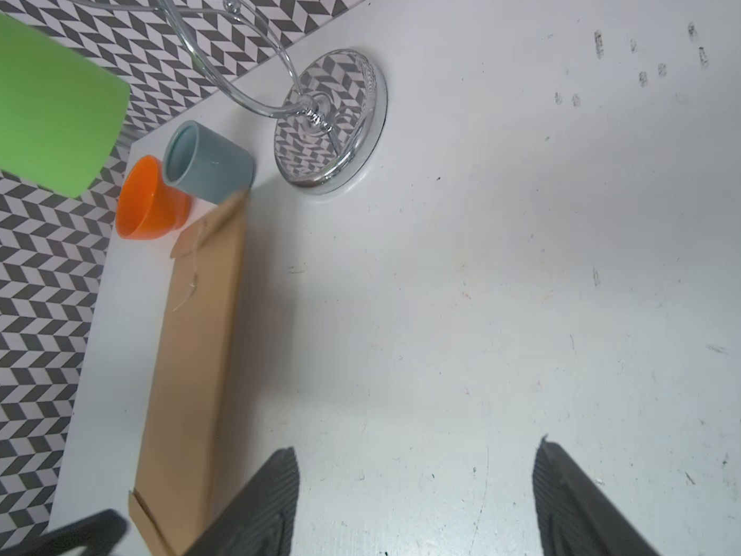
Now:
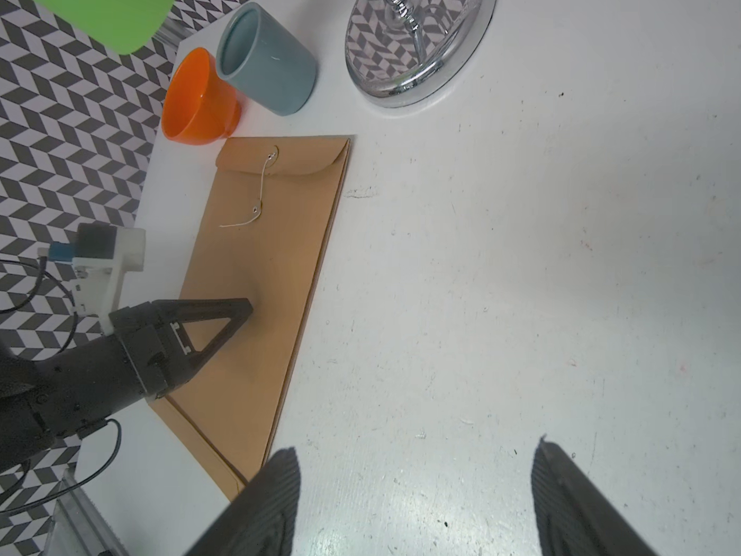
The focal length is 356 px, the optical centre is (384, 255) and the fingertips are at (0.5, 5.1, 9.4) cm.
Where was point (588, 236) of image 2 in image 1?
[467, 287]
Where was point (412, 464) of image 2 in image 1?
[355, 505]
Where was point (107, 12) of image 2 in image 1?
[56, 157]
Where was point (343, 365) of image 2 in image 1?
[292, 425]
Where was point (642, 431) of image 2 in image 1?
[518, 439]
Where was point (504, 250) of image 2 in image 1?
[410, 306]
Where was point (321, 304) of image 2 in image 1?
[272, 370]
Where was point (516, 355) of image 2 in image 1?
[426, 392]
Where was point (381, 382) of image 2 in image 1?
[325, 435]
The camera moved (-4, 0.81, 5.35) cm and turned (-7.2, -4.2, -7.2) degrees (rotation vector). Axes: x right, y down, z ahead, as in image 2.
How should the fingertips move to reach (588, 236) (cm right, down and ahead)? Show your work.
Match in image 1: (467, 287)
Lens distortion: small
With the camera's turn undone = (467, 287) rotated by (7.2, 4.2, 7.2) degrees = (493, 254)
Shift in x = 493 - 588 = -95 px
Pixels from centre = 493 - 384 = 109 px
Depth = (focal length · move right - pixels from centre · move ahead) / shift = (356 · (-4) - 109 · 5.35) / (-95) = (-1424 - 583.15) / (-95) = -2007.15 / (-95) = 21.1 cm
Right of the camera = (x - centre x) · depth / focal length = (588 - 384) · 21.1 / 356 = 12.1 cm
Down from the camera = (y - centre y) · depth / focal length = (236 - 255) · 21.1 / 356 = -1.1 cm
From the fingertips = (right, down, depth) - fingertips = (12.1, -1.1, 21.1) - (0.5, 5.1, 9.4) = (11.6, -6.2, 11.7) cm
Between the fingers? no
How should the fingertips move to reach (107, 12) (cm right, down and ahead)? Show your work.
Match in image 1: (56, 157)
Lens distortion: small, but non-square pixels can throw off triangulation
Depth by eye ≈ 18.8 cm
Right of the camera ≈ -14.8 cm
Down from the camera ≈ -12.0 cm
From the fingertips = (right, down, depth) - fingertips = (-14.8, -12.0, 18.8) - (0.5, 5.1, 9.4) = (-15.3, -17.1, 9.4) cm
Between the fingers? no
